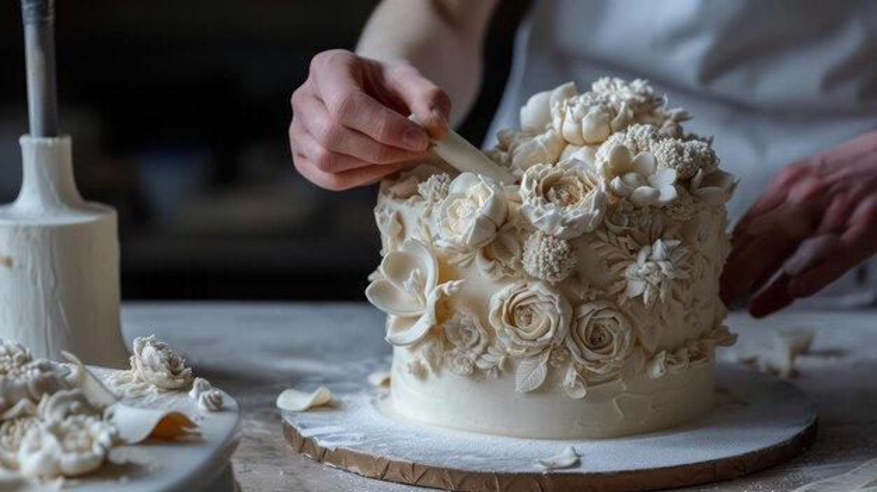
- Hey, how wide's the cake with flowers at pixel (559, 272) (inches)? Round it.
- 8 inches
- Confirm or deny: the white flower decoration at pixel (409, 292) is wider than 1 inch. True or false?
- True
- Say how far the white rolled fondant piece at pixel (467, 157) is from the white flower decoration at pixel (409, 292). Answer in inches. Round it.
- 3 inches
